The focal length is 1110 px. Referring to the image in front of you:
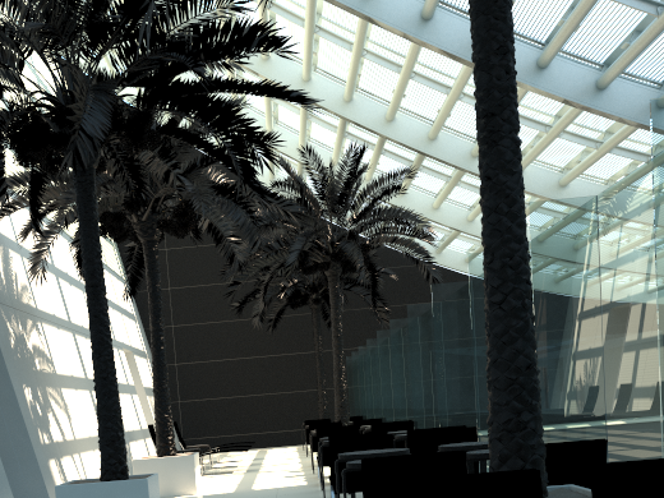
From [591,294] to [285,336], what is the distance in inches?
1110

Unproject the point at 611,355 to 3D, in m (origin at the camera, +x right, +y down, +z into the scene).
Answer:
(2.08, 0.81, 8.69)

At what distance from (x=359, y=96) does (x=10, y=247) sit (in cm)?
874

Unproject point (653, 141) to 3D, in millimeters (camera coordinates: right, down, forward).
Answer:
(1606, -501, 6185)

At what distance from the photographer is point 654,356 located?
771cm

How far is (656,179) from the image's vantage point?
20.2 ft

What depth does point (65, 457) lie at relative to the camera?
17.7 meters

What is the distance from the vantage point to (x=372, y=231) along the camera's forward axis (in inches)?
989

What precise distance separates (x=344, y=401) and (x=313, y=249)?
14.2 feet

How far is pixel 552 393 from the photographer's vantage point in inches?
348

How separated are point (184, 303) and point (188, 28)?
25.3 m

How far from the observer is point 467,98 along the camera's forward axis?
2197cm

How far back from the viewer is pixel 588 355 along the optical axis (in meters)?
8.88

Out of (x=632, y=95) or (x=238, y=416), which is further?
(x=238, y=416)

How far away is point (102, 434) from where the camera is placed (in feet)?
39.3

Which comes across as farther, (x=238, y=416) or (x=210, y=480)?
(x=238, y=416)

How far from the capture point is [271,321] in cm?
3570

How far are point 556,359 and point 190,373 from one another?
28.6 m

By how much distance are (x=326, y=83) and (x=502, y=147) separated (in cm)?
1849

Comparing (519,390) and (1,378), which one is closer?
(519,390)

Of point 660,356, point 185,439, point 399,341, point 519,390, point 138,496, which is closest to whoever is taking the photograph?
point 660,356

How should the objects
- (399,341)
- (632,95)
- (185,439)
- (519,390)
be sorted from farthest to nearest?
(185,439) > (399,341) > (632,95) > (519,390)

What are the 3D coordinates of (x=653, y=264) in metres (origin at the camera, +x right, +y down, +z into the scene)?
(2.08, 0.13, 7.75)
